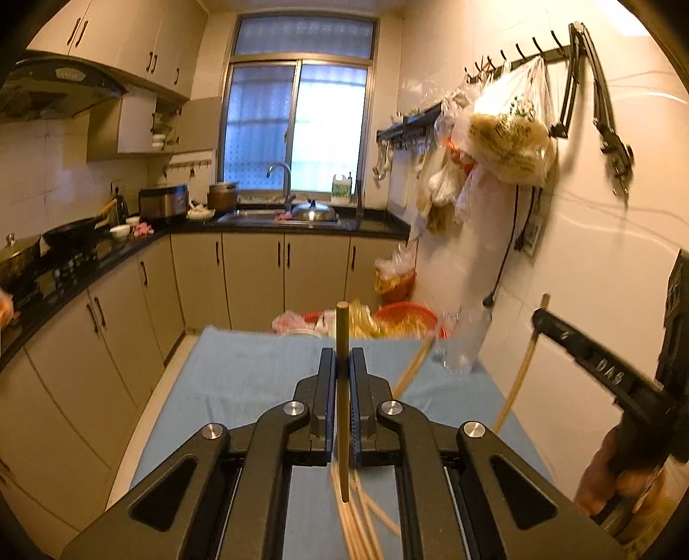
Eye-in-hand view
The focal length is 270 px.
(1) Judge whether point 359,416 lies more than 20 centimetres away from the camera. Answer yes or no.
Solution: No.
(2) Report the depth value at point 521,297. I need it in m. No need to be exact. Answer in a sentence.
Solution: Measured from the camera, point 521,297 is 0.60 metres away.
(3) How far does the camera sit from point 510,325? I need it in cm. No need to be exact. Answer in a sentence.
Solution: Point 510,325 lies at roughly 64 centimetres from the camera.
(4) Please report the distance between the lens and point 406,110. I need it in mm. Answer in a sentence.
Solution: From where the picture was taken, point 406,110 is about 1460 millimetres away.
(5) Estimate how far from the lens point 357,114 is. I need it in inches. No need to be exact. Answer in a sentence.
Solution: In camera coordinates, point 357,114 has a depth of 68 inches.
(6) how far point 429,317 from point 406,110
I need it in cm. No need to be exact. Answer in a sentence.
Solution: The actual distance between point 429,317 and point 406,110 is close to 139 centimetres.
